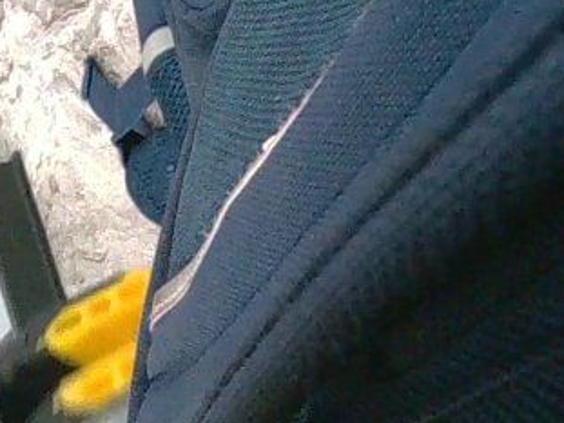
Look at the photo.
- the point at (98, 171) z distance from camera (inches): 18.4
- the point at (410, 387) vs the point at (113, 293) nearer: point at (410, 387)
- camera-to-point at (109, 382) distance (inches): 8.1
- shallower of the point at (95, 418) and the point at (408, 394): point at (408, 394)
- the point at (17, 19) depth (inches): 21.3
- the point at (408, 394) → the point at (109, 382) length (inches): 5.9
